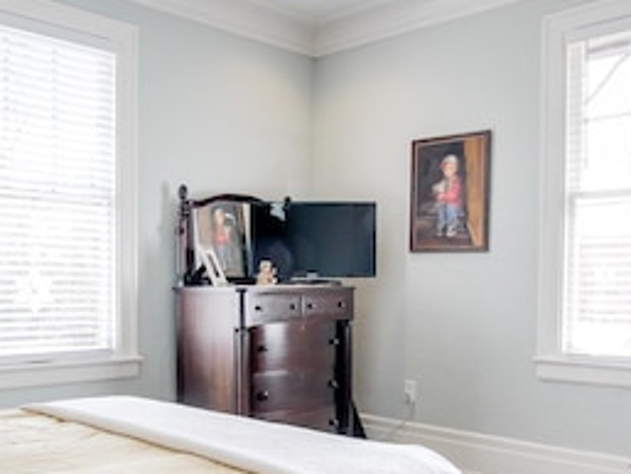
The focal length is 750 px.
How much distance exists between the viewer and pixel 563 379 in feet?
12.8

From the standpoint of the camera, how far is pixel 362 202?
463 centimetres

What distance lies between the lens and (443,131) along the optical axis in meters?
4.48

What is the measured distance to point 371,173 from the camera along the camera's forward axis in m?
4.81

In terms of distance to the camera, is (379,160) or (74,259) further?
(379,160)

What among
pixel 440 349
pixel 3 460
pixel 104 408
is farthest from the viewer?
pixel 440 349

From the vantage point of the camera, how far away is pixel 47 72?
12.3 ft

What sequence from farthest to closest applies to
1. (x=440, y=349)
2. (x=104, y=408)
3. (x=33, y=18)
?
(x=440, y=349) > (x=33, y=18) > (x=104, y=408)

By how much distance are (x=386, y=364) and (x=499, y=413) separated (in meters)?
0.82

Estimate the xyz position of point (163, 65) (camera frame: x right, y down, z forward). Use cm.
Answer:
(-86, -95, 425)

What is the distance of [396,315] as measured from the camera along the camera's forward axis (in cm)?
465

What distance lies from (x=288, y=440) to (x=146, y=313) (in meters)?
2.24

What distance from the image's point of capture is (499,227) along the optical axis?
422 centimetres

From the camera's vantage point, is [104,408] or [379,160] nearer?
[104,408]

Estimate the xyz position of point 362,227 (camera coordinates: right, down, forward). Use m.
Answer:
(0.26, -0.04, 4.46)

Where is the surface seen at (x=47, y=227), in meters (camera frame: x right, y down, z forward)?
(-1.34, -0.04, 3.69)

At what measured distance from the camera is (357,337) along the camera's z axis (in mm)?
4859

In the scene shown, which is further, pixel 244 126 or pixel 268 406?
pixel 244 126

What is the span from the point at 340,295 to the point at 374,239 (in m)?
0.43

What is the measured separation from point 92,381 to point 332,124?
2.33m

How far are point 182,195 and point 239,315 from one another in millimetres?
854

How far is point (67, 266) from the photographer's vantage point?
3.76 metres

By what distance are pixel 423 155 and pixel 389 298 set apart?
2.92ft
